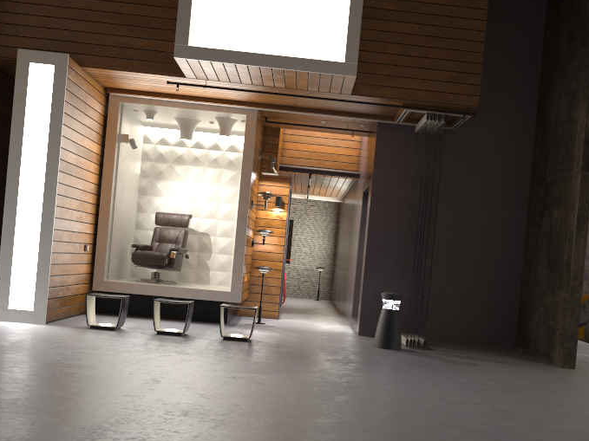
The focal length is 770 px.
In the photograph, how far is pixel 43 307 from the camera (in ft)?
29.2

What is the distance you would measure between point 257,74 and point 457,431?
17.7 feet

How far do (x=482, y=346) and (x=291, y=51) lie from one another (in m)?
4.85

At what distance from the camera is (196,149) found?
12.4m

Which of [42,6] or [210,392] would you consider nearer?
[210,392]

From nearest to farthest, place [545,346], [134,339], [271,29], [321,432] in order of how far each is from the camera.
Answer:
[321,432] < [134,339] < [545,346] < [271,29]

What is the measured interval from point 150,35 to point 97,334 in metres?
3.68

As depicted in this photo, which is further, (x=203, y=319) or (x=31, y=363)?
(x=203, y=319)

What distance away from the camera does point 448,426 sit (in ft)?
16.0

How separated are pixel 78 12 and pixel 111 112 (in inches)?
62.2

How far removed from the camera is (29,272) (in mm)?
8928

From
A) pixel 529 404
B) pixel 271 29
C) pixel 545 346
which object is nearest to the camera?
pixel 529 404

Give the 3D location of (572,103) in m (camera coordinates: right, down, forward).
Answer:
(3.43, -1.45, 9.37)

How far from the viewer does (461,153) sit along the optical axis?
35.6ft

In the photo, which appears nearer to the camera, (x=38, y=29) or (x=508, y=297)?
(x=38, y=29)

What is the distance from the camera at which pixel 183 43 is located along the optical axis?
8.60 meters

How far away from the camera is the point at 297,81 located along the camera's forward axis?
907 centimetres

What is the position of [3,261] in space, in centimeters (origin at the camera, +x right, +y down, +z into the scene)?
(-328, 47, 894)

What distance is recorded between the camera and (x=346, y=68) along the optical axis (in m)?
8.58

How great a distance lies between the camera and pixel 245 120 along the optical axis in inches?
424

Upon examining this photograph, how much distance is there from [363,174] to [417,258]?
321 cm

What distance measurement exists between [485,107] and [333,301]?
353 inches

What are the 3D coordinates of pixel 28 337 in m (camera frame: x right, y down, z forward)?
(-2.59, 1.15, 7.64)
